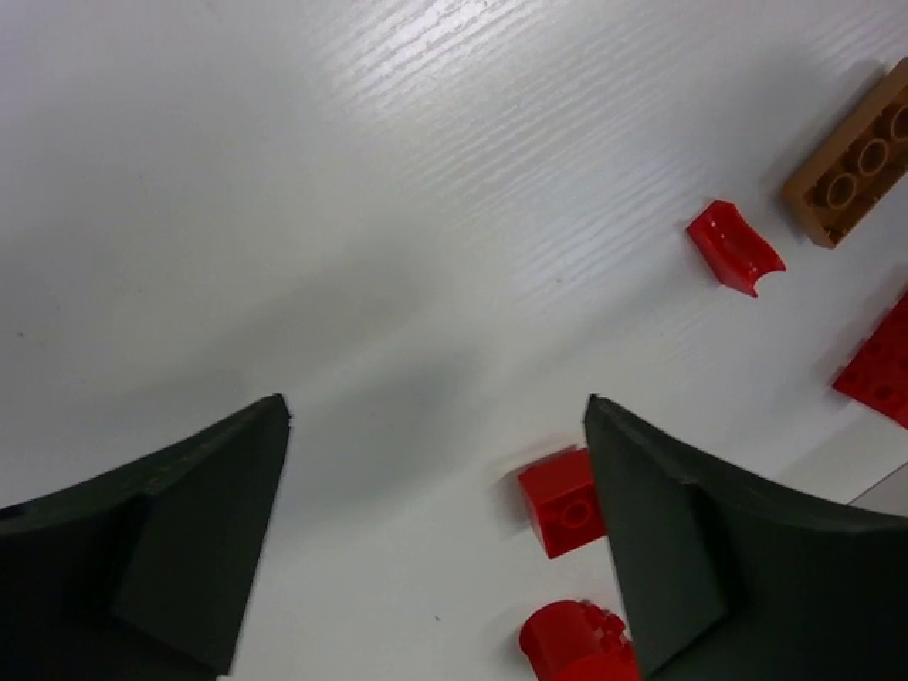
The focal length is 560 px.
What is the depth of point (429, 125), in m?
0.168
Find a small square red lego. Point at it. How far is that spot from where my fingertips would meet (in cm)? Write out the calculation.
Where the fingertips would meet: at (434, 410), depth ≈ 14.9 cm
Small square red lego: at (559, 488), depth ≈ 21.2 cm
Forward = object depth − fingertip depth = 21.2 − 14.9 = 6.3 cm
Right of the fingertips ≈ 4.5 cm
Down from the fingertips ≈ 3.8 cm
Straight-line distance = √(forward² + right² + down²) = √(6.3² + 4.5² + 3.8²) = 8.6 cm
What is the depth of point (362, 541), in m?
0.221
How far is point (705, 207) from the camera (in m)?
0.206
